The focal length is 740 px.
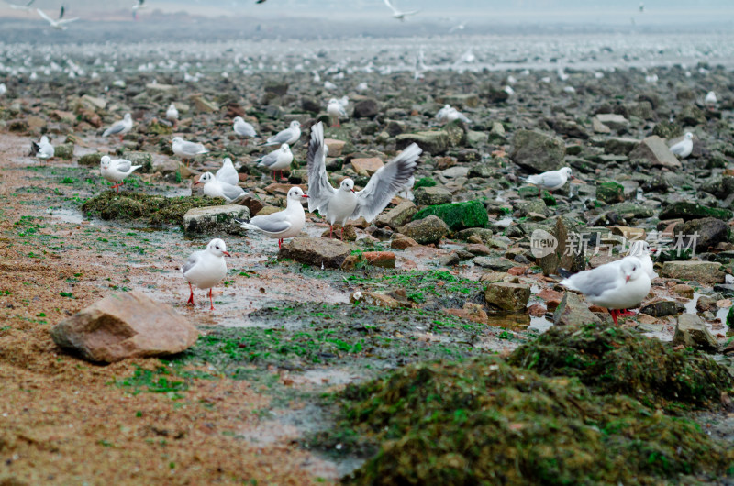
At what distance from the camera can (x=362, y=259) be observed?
28.1ft

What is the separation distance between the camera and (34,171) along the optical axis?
1329cm

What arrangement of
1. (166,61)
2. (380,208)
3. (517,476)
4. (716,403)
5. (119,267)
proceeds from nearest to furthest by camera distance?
(517,476)
(716,403)
(119,267)
(380,208)
(166,61)

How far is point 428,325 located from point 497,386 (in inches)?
80.9

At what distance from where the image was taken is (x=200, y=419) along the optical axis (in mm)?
4520

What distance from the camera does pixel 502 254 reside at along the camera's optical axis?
958 centimetres

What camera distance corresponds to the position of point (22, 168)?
13500 millimetres

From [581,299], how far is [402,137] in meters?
8.65

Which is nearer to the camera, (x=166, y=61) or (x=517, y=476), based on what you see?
(x=517, y=476)

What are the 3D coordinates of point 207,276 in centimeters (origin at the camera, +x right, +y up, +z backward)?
(-144, -30, -666)

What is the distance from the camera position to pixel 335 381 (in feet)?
17.2

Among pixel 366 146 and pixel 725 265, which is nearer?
pixel 725 265

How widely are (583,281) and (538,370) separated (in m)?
2.00

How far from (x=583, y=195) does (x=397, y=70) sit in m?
27.2

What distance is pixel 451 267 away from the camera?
9.02m

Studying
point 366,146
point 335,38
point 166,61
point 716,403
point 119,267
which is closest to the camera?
point 716,403

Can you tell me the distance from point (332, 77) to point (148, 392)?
30.3m

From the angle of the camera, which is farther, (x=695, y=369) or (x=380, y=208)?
(x=380, y=208)

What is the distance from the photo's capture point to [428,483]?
369 cm

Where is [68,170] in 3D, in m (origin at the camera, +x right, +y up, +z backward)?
(-5.49, 1.34, -13.54)

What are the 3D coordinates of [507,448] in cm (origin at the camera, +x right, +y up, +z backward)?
(74, -108, -386)

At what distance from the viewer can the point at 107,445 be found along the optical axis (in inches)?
161

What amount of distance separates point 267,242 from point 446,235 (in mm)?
2498
